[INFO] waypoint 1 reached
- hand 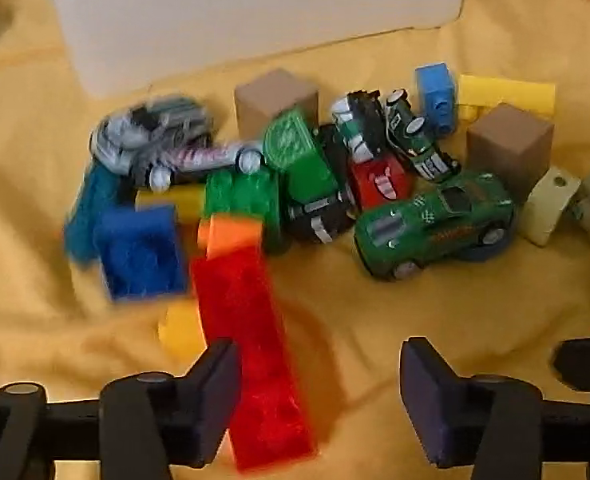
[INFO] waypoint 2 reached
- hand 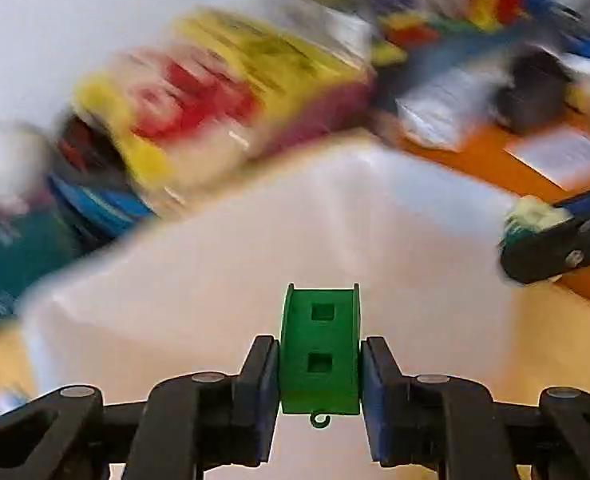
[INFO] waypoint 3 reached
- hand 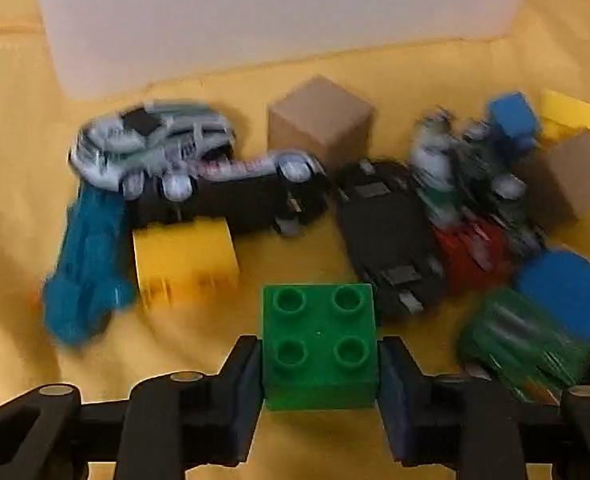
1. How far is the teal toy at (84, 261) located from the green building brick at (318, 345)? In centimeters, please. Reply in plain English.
The real-world distance between the teal toy at (84, 261) and the green building brick at (318, 345) is approximately 8.1cm.
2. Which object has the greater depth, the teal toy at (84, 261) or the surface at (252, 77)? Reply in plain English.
Looking at the teal toy at (84, 261) and the surface at (252, 77), the one further back is the surface at (252, 77).
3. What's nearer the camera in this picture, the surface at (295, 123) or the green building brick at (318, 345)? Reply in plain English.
For the surface at (295, 123) versus the green building brick at (318, 345), closer to the camera is the green building brick at (318, 345).
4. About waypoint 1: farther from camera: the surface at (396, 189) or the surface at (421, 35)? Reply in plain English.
Of the surface at (396, 189) and the surface at (421, 35), the one sitting further away is the surface at (421, 35).
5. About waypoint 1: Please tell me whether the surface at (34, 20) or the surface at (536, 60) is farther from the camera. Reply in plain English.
When the surface at (34, 20) and the surface at (536, 60) are compared by camera distance, the farther is the surface at (34, 20).
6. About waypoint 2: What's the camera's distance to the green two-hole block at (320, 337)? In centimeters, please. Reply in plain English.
The green two-hole block at (320, 337) lies at roughly 14.4cm from the camera.
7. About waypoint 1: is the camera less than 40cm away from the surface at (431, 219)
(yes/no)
yes
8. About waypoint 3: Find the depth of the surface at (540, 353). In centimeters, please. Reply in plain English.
From where the picture was taken, the surface at (540, 353) is about 16.5cm away.
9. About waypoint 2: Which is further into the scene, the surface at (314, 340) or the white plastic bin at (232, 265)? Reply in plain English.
Of the surface at (314, 340) and the white plastic bin at (232, 265), the more distant from the viewpoint is the white plastic bin at (232, 265).
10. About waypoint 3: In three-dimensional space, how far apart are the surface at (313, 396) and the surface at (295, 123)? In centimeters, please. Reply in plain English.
Going straight from the surface at (313, 396) to the surface at (295, 123) covers 10.2cm.
